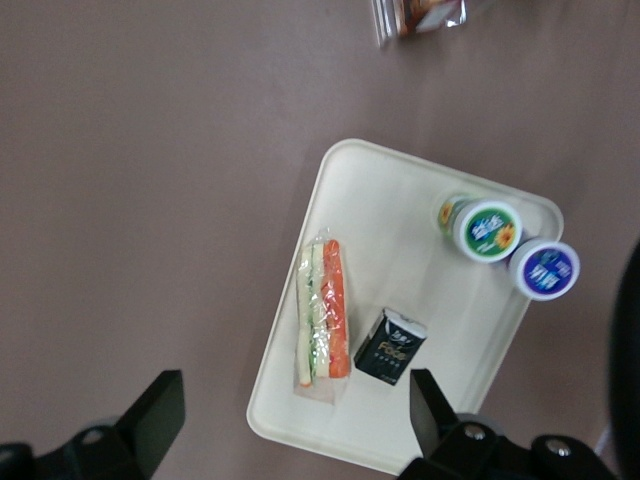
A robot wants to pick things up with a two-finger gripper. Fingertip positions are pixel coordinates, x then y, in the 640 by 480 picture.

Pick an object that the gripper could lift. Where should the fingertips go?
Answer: [[287, 332], [363, 360]]

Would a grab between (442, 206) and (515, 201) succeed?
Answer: Yes

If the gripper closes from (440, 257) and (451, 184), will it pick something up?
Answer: No

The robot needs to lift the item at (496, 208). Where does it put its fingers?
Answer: [[454, 258], [501, 189]]

